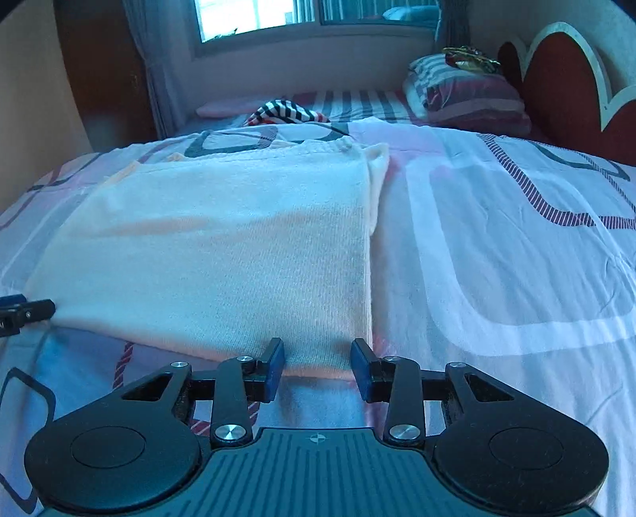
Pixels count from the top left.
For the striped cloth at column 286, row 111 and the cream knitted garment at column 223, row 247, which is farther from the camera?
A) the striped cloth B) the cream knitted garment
A

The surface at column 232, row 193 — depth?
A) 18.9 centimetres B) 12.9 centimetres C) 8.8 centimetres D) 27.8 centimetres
D

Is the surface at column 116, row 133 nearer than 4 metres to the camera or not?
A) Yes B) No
A

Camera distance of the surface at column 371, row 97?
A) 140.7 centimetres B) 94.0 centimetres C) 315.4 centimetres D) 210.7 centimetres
A

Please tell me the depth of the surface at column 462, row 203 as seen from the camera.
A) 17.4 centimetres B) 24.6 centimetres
B

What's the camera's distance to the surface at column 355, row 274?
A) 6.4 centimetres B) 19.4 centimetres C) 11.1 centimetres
B

